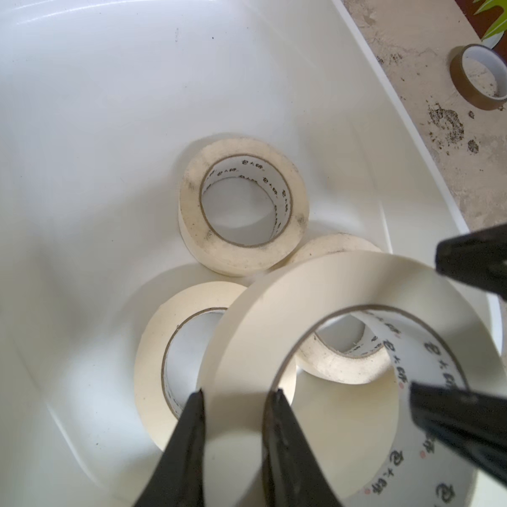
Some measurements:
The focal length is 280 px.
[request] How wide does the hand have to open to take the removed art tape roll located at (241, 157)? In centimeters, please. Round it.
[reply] 11 centimeters.
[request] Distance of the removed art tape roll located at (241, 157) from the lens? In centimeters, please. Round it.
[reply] 25 centimeters.
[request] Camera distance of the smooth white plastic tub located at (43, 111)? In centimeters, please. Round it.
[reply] 26 centimeters.
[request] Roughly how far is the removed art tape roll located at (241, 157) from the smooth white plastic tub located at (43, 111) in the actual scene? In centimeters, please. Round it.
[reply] 18 centimeters.
